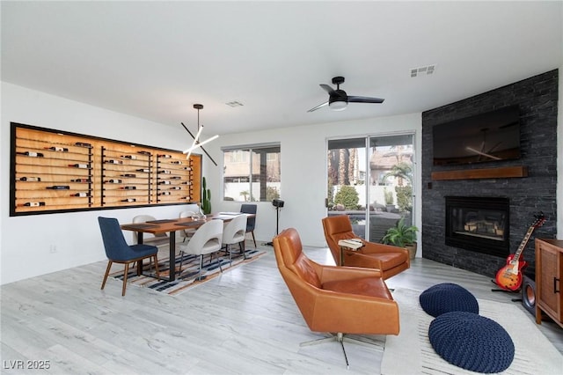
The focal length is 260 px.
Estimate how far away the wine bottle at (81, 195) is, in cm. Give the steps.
Edges: (70, 195), (90, 195)
Physical span ~ 33.6 cm
Apparent span = 90 - 70 = 20 px
Depth = focal length * physical span / apparent span = 260 * 33.6 / 20 = 436.8 cm
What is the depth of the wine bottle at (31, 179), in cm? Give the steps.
Edges: (19, 179), (40, 179)
Physical span ~ 32.7 cm
Apparent span = 40 - 19 = 21 px
Depth = focal length * physical span / apparent span = 260 * 32.7 / 21 = 404.9 cm
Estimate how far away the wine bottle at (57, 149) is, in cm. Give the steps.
Edges: (46, 148), (68, 151)
Physical span ~ 36.7 cm
Apparent span = sqrt((68 - 46)**2 + (151 - 148)**2) = 22 px
Depth = focal length * physical span / apparent span = 260 * 36.7 / 22 = 433.7 cm
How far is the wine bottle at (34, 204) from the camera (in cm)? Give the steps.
Edges: (23, 204), (45, 204)
Physical span ~ 33.3 cm
Apparent span = 45 - 23 = 22 px
Depth = focal length * physical span / apparent span = 260 * 33.3 / 22 = 393.5 cm
